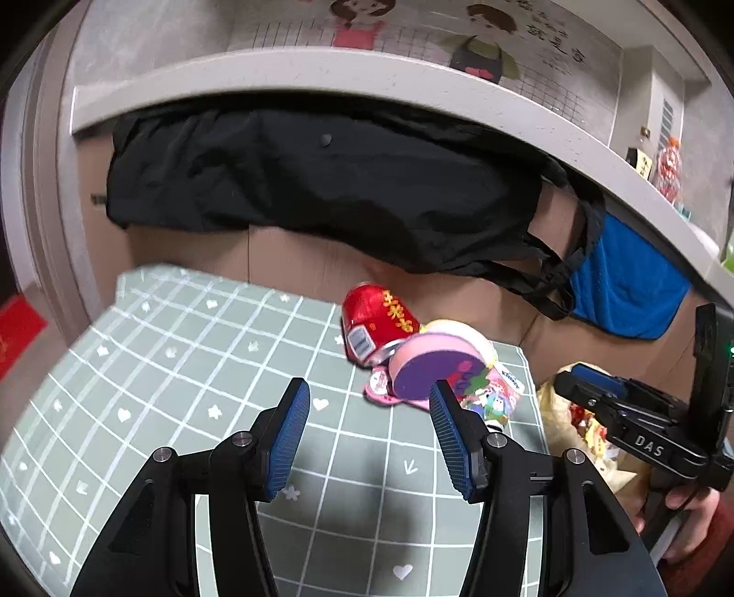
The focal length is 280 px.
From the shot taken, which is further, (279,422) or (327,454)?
(327,454)

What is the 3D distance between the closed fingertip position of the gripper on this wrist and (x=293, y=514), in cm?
14.3

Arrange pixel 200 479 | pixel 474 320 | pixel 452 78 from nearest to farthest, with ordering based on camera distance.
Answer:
pixel 200 479 < pixel 452 78 < pixel 474 320

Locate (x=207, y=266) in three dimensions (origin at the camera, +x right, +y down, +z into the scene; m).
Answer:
(-0.261, -0.072, 0.401)

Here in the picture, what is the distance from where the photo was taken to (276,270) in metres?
0.391

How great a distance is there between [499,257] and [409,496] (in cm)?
29.0

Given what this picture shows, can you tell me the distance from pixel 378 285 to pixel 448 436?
1.008 ft

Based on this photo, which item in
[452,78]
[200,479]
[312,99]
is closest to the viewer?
[200,479]

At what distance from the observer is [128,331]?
267 mm

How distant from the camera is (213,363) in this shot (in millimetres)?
273

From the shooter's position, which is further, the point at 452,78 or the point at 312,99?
the point at 312,99

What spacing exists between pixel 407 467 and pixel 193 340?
0.274m

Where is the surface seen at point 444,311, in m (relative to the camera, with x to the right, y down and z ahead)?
(0.109, 0.001, 0.393)

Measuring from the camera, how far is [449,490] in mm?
212

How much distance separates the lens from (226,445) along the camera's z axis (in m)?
0.069

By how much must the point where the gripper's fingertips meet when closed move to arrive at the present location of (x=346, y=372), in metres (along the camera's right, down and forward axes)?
(-0.024, 0.035, 0.179)

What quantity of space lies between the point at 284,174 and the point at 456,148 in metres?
0.197

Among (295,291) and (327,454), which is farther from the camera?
(295,291)

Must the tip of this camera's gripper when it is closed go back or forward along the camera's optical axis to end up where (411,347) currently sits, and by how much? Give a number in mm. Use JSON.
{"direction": "forward", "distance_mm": 122}

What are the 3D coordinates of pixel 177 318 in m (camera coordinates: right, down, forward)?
(-0.252, 0.010, 0.311)

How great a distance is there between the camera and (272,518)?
6.50 inches

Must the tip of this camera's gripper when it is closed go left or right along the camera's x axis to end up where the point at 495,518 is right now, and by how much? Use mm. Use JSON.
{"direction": "right", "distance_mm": 28}

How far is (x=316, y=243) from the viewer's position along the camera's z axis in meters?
0.362

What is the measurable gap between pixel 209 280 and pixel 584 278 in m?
0.563

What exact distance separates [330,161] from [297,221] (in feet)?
0.307

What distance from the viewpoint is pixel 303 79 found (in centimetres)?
22.5

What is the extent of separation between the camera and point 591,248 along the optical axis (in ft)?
0.869
